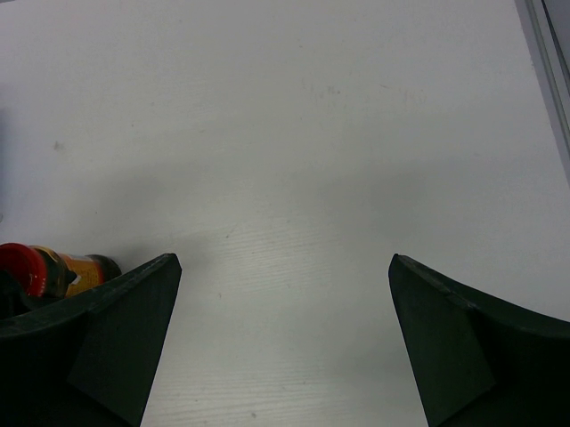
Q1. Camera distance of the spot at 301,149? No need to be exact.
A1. 43 cm

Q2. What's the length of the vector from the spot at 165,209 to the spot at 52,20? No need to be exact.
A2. 36 cm

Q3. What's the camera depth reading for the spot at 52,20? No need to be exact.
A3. 52 cm

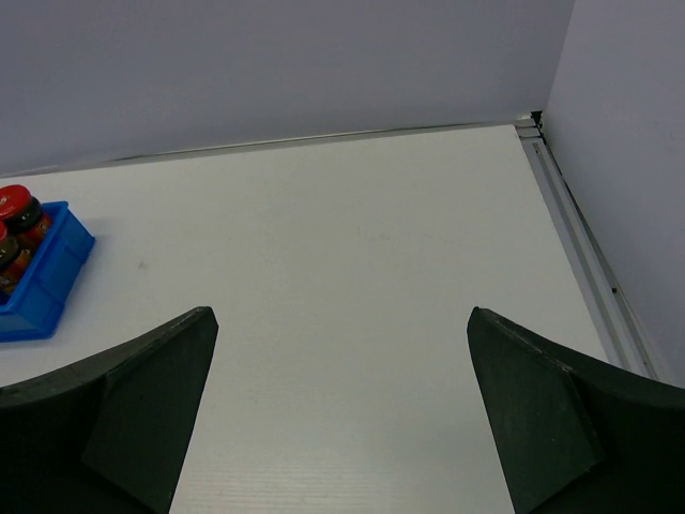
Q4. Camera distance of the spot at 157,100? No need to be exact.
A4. 77 cm

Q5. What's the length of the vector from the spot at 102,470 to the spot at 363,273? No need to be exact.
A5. 51 cm

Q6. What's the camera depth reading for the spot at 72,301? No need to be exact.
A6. 62 cm

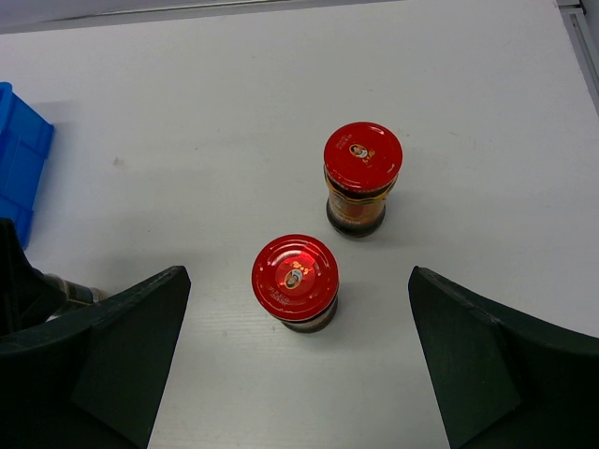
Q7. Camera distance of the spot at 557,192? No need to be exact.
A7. 42 cm

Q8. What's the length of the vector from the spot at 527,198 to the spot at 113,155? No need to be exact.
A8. 52 cm

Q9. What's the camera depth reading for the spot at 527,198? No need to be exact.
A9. 42 cm

